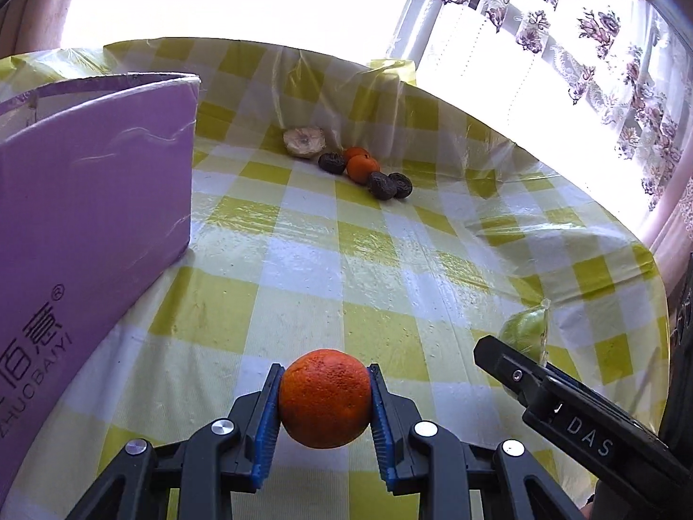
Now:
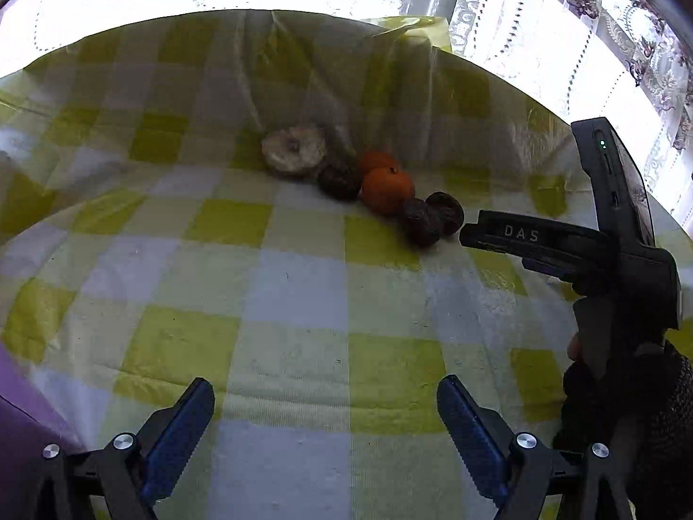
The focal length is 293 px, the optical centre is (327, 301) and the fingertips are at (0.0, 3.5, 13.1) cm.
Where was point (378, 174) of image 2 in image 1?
[357, 158]
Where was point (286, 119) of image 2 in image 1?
[300, 122]
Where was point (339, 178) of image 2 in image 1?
[332, 159]
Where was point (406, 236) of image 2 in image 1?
[373, 196]
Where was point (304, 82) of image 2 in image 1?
[315, 99]
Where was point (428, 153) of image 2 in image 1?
[392, 151]
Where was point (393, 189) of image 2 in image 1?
[366, 167]
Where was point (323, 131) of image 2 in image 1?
[323, 132]
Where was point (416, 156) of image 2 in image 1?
[384, 153]
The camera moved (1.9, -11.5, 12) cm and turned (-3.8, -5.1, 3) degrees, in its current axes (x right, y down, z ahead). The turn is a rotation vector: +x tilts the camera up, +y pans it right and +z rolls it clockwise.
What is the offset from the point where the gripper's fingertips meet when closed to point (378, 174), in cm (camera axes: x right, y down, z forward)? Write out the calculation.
Same point in image 1: (357, 158)
Lens distortion: too large to triangulate
Estimated depth ≈ 22.7 cm
Right of the camera ≈ 4.2 cm
Down from the camera ≈ -10.6 cm
Offset = (right, down, depth) − fingertips = (4.2, -10.6, 22.7) − (0.0, 3.5, 13.1) = (4.2, -14.1, 9.6) cm
Between the fingers? no
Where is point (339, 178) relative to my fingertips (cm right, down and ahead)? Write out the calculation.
Same point in image 1: (332, 159)
Lens distortion: too large to triangulate
Estimated depth ≈ 23.8 cm
Right of the camera ≈ 1.0 cm
Down from the camera ≈ -10.6 cm
Offset = (right, down, depth) − fingertips = (1.0, -10.6, 23.8) − (0.0, 3.5, 13.1) = (1.0, -14.1, 10.7) cm
Between the fingers? no
